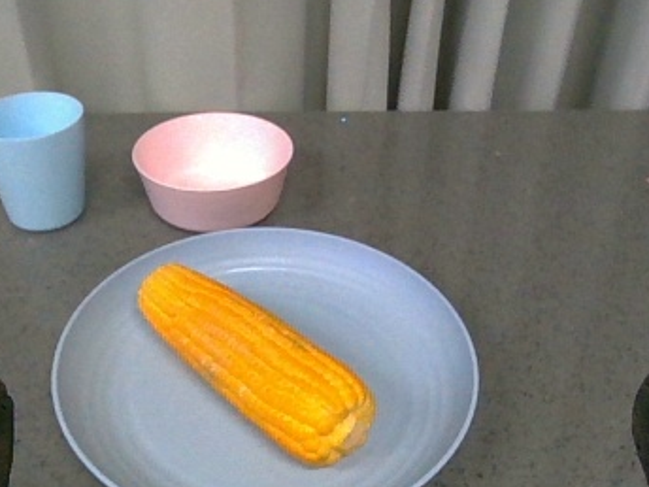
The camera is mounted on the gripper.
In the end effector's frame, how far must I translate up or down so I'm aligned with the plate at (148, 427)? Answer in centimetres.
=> down by 21.0
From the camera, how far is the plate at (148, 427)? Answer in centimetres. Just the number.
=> 38.4
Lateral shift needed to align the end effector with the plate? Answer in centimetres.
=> left by 6.5
